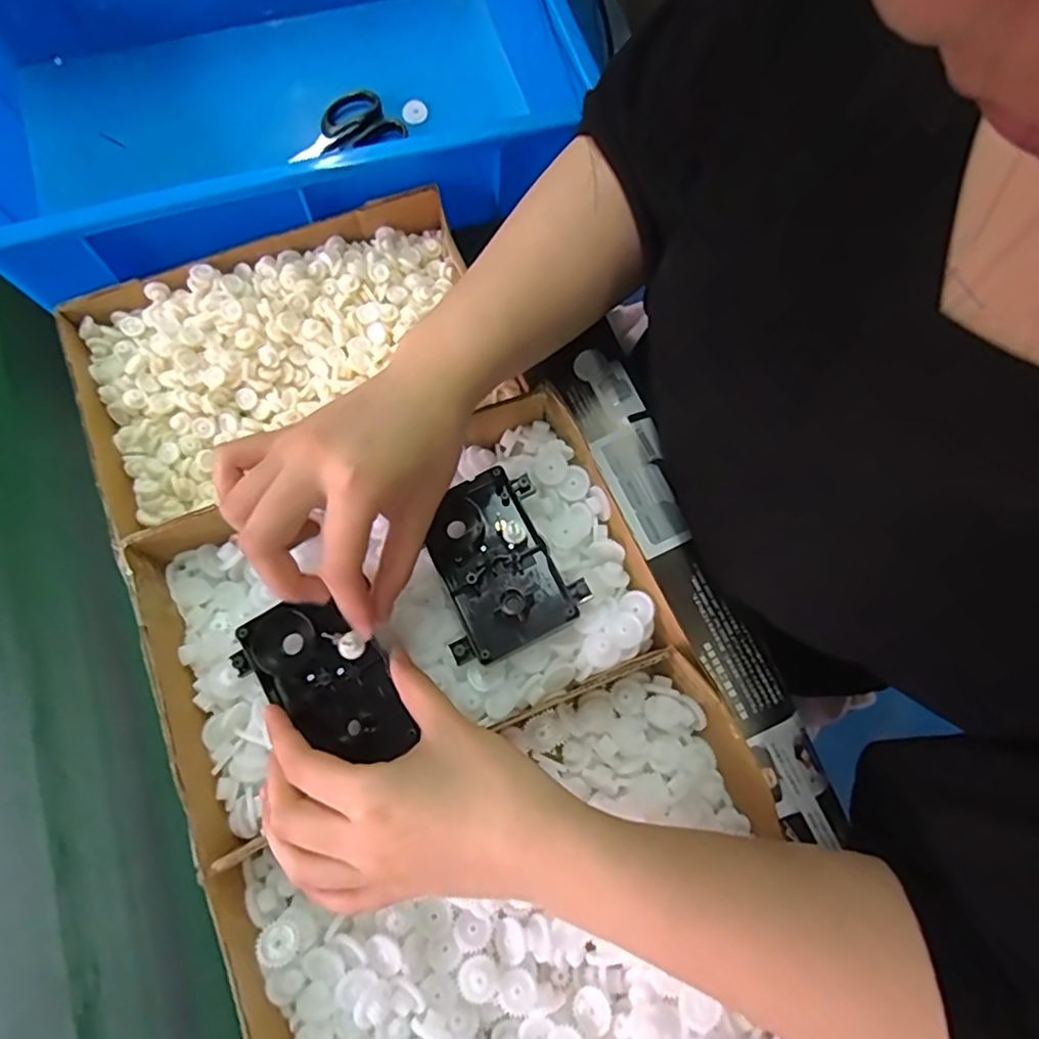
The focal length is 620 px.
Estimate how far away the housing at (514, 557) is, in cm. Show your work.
Endpoints: (453, 486), (531, 644)
Actual size ≈ 10.0 cm
Size in the image = √((531 - 453)² + (644 - 486)²) = 176 px
Distance = focal length · actual size / size in the image = 620 · 10.0 / 176 = 35.2 cm
